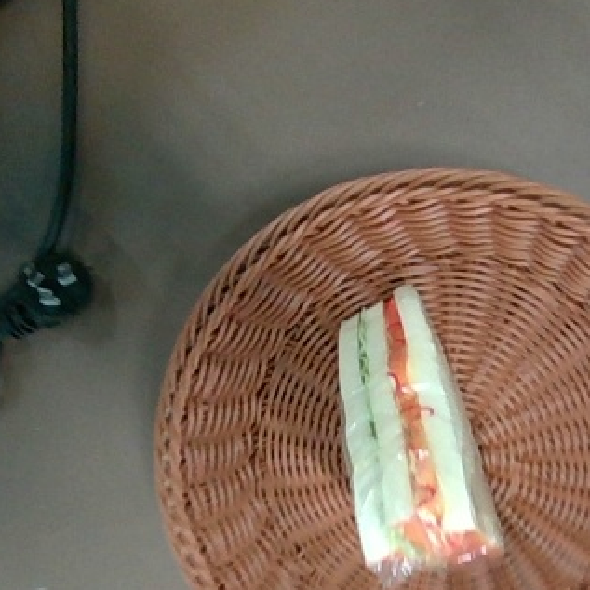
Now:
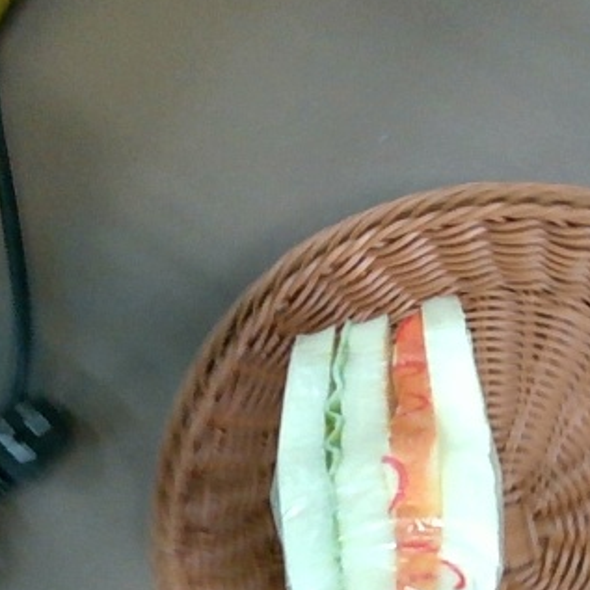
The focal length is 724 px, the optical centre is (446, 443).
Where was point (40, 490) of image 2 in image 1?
[52, 335]
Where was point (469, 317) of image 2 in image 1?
[459, 275]
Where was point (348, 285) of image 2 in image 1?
[369, 227]
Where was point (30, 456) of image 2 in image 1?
[54, 302]
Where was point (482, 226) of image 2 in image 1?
[490, 207]
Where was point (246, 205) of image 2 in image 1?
[290, 130]
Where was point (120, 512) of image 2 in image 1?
[122, 370]
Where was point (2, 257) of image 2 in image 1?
[56, 119]
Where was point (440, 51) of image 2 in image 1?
[486, 41]
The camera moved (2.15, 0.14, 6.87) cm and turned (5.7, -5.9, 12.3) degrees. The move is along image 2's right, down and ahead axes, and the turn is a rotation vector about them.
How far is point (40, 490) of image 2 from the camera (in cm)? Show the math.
Same point in image 1: (52, 335)
Lens distortion: small
Without the rotation = (52, 335) rotated by (-5.7, 5.9, -12.3) degrees = (139, 485)
Disparity in x = 139 − 40 = 99 px
Pixels from centre = 139 − 446 = -307 px
Depth = (focal length × move right − pixels from centre × move ahead) ÷ disparity = (724 × 2.15 − (-307) × 6.87) ÷ 99 = (1556.6 − (-2109.09)) ÷ 99 = 3665.69 ÷ 99 = 37.0 cm
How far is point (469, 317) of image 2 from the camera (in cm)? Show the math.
Same point in image 1: (459, 275)
Lens distortion: small
Without the rotation = (459, 275) rotated by (-5.7, 5.9, -12.3) degrees = (504, 341)
Disparity in x = 504 − 469 = 35 px
Pixels from centre = 504 − 446 = 58 px
Depth = (focal length × move right − pixels from centre × move ahead) ÷ disparity = (724 × 2.15 − 58 × 6.87) ÷ 35 = (1556.6 − 398.46) ÷ 35 = 1158.14 ÷ 35 = 33.1 cm
